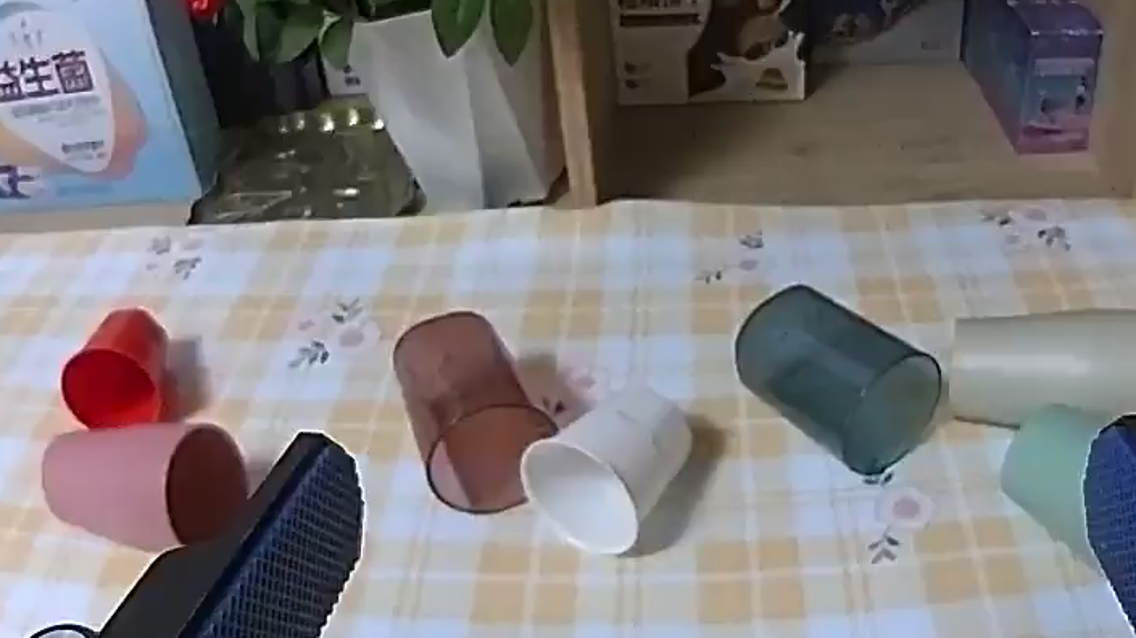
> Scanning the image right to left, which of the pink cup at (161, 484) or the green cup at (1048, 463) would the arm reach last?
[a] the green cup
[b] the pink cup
b
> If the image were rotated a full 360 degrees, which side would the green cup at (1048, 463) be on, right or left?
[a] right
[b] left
a
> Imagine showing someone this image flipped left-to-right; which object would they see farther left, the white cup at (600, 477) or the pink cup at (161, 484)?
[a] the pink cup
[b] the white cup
b
